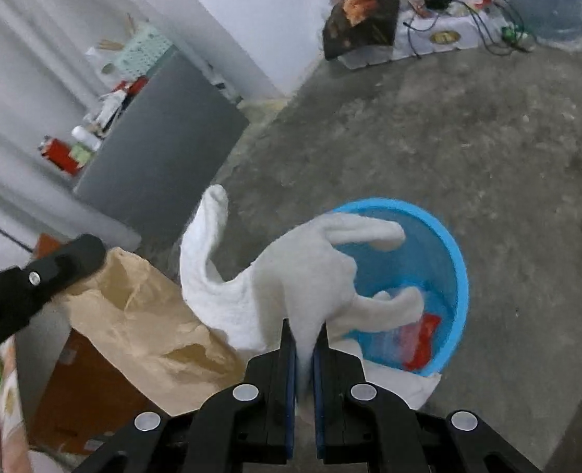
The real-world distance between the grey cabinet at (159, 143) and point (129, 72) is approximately 27.4 cm.
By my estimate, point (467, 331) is 42.5 cm from the camera.
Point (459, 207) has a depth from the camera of 52.7 cm.
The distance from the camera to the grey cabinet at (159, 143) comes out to 91.7 cm.
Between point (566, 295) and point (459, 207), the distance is 25.4 cm.
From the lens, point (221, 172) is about 107.5 cm away.
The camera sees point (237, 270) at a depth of 79.4 cm.
